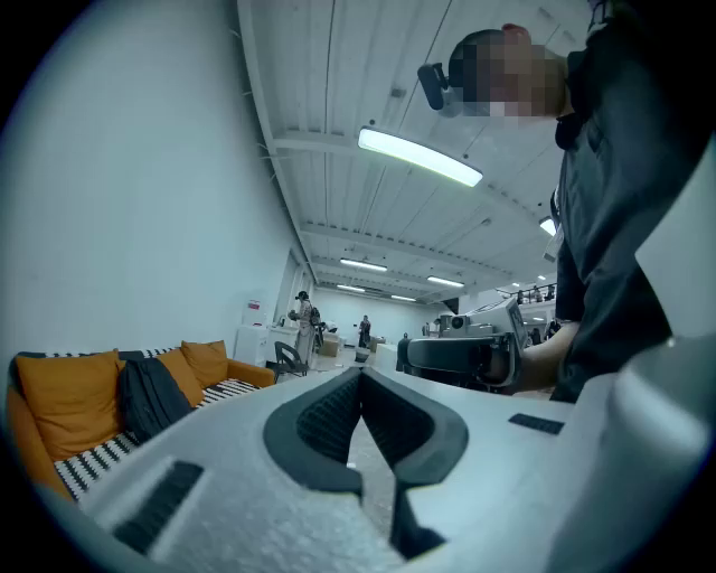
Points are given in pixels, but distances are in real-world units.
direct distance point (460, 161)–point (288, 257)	11.4 ft
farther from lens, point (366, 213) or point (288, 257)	point (288, 257)
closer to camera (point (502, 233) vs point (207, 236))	point (207, 236)
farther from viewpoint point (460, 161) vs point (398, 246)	point (398, 246)
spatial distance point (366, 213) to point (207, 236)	7.2 ft
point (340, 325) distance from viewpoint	15.2 ft
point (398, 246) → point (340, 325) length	8.7 ft
